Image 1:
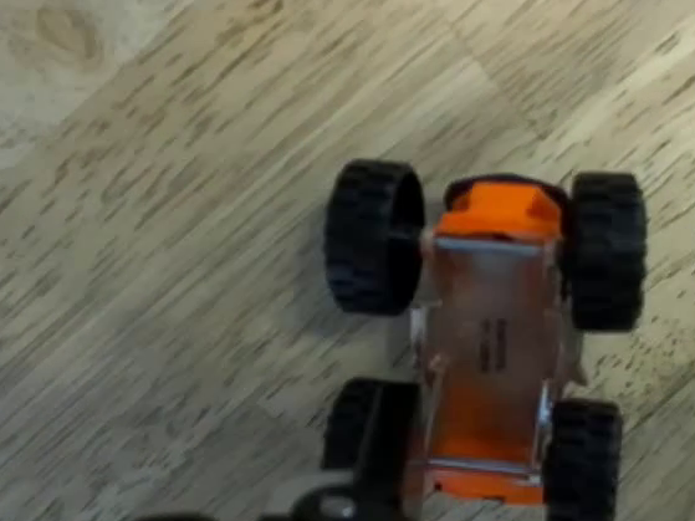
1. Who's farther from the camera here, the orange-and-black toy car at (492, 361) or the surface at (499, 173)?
the surface at (499, 173)
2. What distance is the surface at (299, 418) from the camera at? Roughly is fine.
20 centimetres
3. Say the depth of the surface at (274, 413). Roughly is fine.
20 centimetres
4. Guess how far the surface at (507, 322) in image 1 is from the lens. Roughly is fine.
16 centimetres
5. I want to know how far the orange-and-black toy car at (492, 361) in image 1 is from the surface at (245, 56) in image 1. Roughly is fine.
7 centimetres
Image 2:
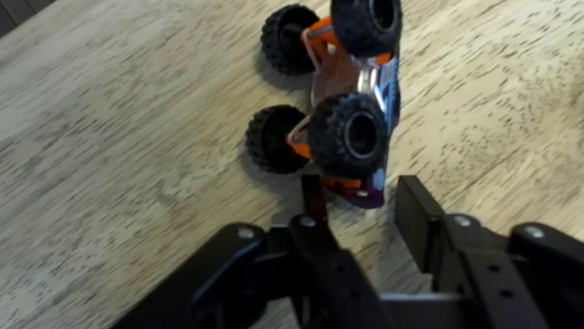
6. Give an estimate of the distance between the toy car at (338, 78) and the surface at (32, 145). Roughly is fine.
13 centimetres
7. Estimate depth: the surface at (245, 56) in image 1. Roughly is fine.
18 centimetres
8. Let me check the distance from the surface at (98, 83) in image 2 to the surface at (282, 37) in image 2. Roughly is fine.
8 centimetres
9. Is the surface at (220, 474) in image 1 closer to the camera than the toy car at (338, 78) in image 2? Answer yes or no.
no
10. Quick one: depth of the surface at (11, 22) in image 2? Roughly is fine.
109 centimetres
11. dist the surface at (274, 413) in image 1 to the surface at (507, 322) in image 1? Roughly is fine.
6 centimetres
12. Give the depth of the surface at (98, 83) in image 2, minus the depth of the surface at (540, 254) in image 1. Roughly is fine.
2 centimetres
